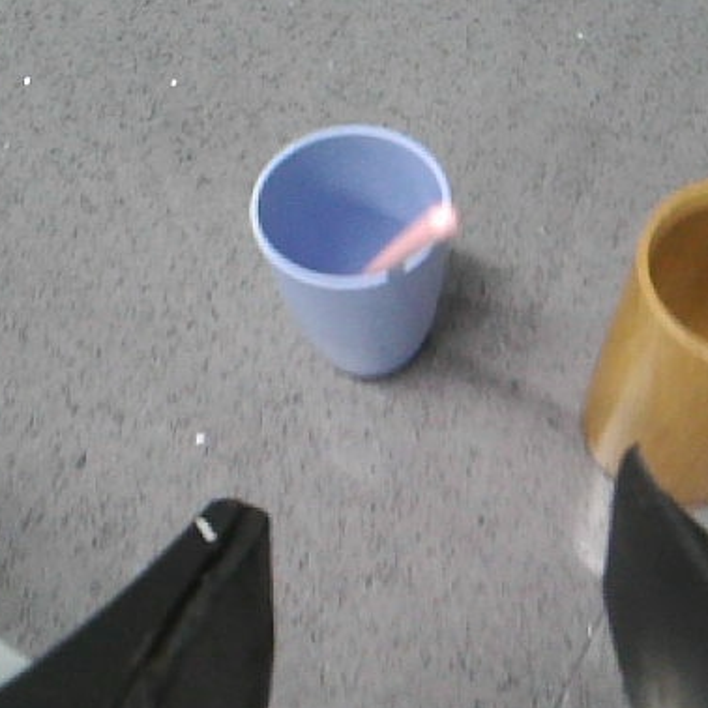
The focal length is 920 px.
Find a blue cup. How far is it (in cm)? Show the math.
Location: (343, 188)
Edges: (316, 131), (415, 352)
Size in the image = sqrt((415 - 316)**2 + (352 - 131)**2) = 242 px
Physical size ~ 10.9 cm
Depth = focal length * physical size / size in the image = 920 * 10.9 / 242 = 41.4 cm
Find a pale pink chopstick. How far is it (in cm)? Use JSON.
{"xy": [435, 225], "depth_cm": 27.6}
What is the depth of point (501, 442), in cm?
41.8
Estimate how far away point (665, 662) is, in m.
0.092
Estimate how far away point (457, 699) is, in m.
0.363
